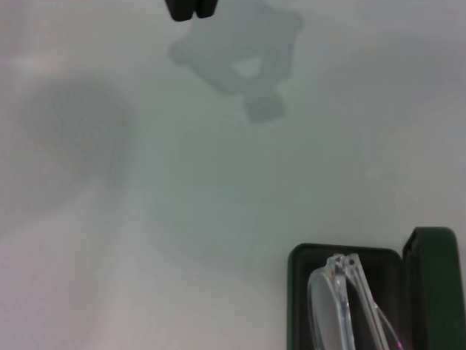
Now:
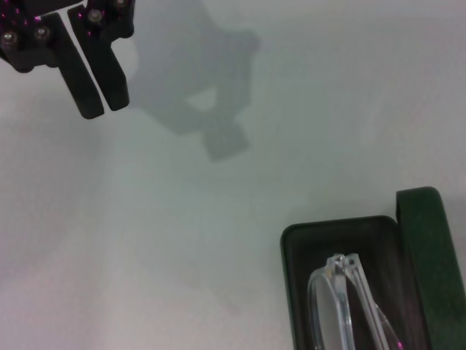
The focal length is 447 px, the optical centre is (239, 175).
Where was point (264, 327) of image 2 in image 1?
[261, 335]
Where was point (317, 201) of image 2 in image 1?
[330, 225]
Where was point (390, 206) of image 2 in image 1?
[398, 243]
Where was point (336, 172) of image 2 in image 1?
[351, 201]
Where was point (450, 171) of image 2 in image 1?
[457, 219]
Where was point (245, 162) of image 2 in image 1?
[268, 175]
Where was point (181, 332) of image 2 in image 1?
[180, 326]
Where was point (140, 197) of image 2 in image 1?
[163, 189]
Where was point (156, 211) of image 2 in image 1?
[175, 205]
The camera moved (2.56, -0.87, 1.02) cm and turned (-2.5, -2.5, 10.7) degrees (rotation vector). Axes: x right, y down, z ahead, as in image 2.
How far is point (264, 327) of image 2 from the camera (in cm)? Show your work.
Same point in image 1: (261, 335)
Lens distortion: small
Corrected for the turn = (261, 335) rotated by (2.5, 2.5, -10.7) degrees = (307, 306)
Shift in x = 307 - 264 = 43 px
Pixels from centre = 307 - 239 = 68 px
Depth = (focal length * move right - pixels from centre * move ahead) / shift = (447 * 2.56 - 68 * 1.02) / 43 = (1144.32 - 69.36) / 43 = 1074.96 / 43 = 25.0 cm
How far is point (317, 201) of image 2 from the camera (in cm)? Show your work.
Same point in image 1: (330, 225)
Lens distortion: small
Corrected for the turn = (330, 225) rotated by (2.5, 2.5, -10.7) degrees = (356, 186)
Shift in x = 356 - 317 = 39 px
Pixels from centre = 356 - 239 = 117 px
Depth = (focal length * move right - pixels from centre * move ahead) / shift = (447 * 2.56 - 117 * 1.02) / 39 = (1144.32 - 119.34) / 39 = 1024.98 / 39 = 26.3 cm
